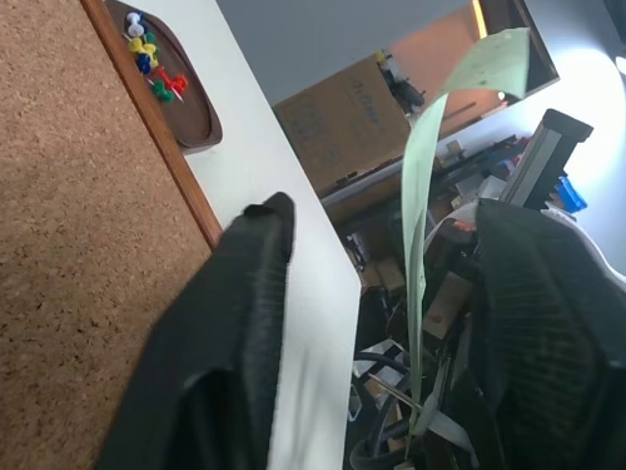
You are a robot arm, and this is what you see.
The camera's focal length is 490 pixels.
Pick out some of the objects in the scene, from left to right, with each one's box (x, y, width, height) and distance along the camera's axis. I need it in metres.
1. push pin: [126, 24, 19, 14], 0.265 m
2. push pin: [128, 38, 16, 16], 0.256 m
3. push pin: [151, 80, 23, 23], 0.262 m
4. push pin: [172, 75, 16, 19], 0.297 m

